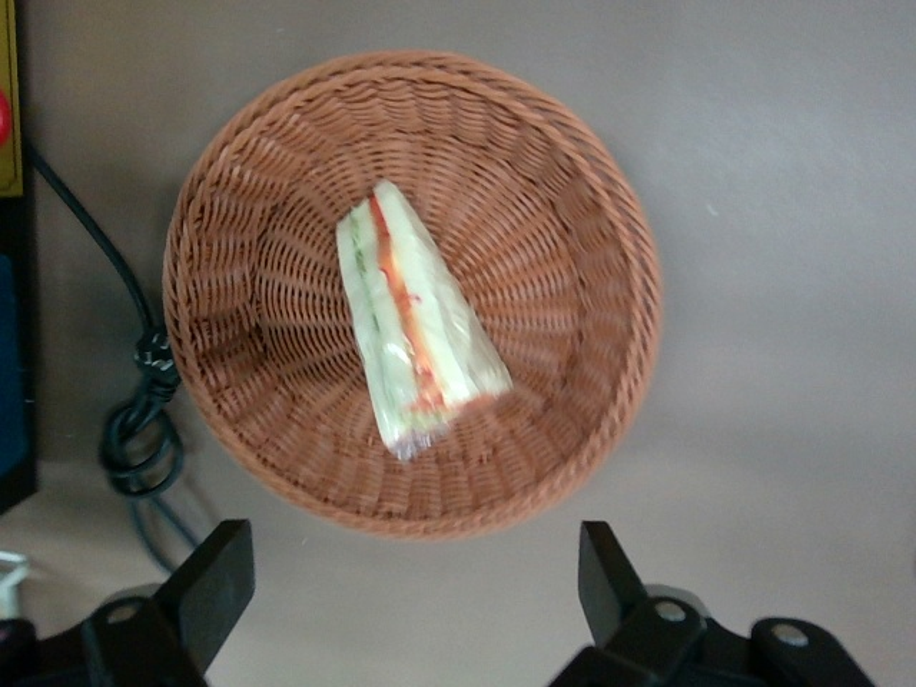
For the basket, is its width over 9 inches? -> yes
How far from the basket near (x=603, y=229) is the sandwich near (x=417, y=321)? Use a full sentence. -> The vector from the sandwich to the basket has a length of 4.8 inches.
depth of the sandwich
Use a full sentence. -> From the viewpoint of this photo, the sandwich is 11.0 inches away.
